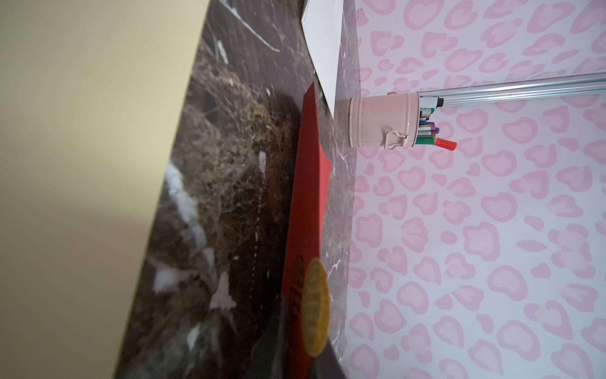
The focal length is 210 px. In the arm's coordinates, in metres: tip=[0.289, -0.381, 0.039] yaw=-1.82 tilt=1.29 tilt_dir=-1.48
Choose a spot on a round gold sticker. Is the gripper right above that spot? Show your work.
Round gold sticker: at (314, 304)
Spot straight below the gripper: (254, 299)
Gap right in the picture ≈ -0.021 m, after correcting for the viewing angle (in raw pixels, the point is right of the landing spot)
Gap up in the picture ≈ 0.018 m, after correcting for the viewing angle (in raw pixels, the point is below the landing spot)
Picture right, in the arm's axes = (cos(yaw), sin(yaw)) = (cos(-1.82), sin(-1.82)) = (-0.247, -0.969)
Picture up, in the arm's axes = (-sin(yaw), cos(yaw)) = (0.969, -0.247)
Move = gap right * picture right + gap up * picture up = -0.021 * (-0.247, -0.969) + 0.018 * (0.969, -0.247) = (0.023, 0.016) m
New position = tip + move = (0.289, -0.381) + (0.023, 0.016) = (0.312, -0.365) m
Distance to move = sqrt(0.023^2 + 0.016^2) = 0.028 m
Lined up (within 0.02 m)? 0.028 >= 0.02, so no
